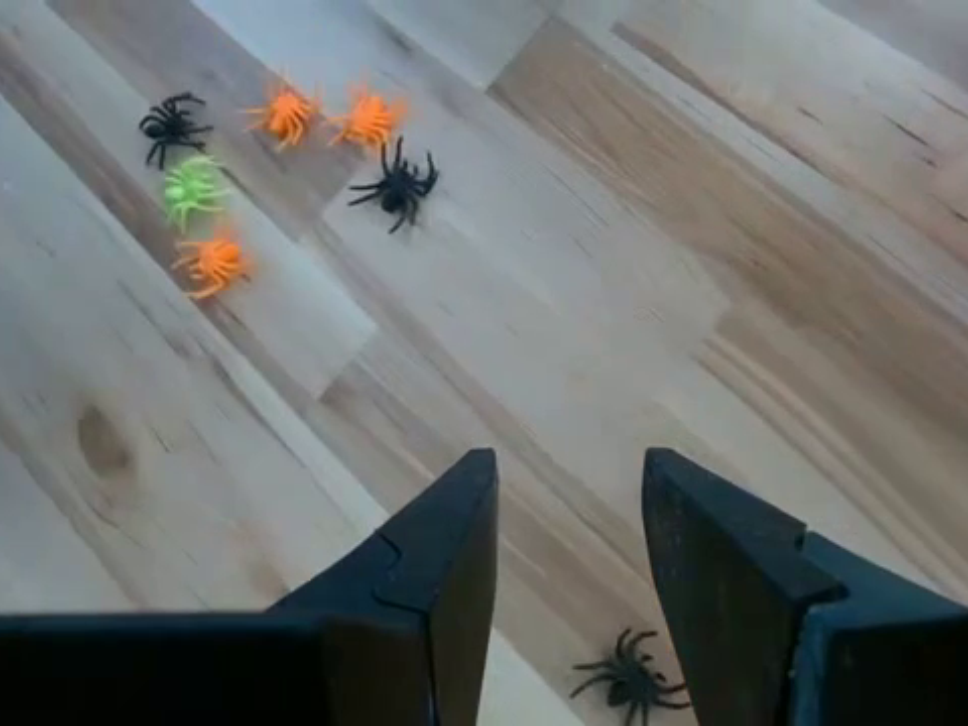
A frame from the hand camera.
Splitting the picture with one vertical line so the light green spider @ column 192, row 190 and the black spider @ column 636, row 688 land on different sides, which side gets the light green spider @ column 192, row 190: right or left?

Left

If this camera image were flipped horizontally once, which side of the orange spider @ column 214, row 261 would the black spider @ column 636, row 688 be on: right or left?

Left

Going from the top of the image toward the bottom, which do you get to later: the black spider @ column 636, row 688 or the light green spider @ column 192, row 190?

The black spider

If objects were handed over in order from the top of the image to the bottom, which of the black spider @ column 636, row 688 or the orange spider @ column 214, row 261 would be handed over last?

The black spider

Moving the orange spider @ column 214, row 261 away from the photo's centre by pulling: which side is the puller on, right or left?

Left

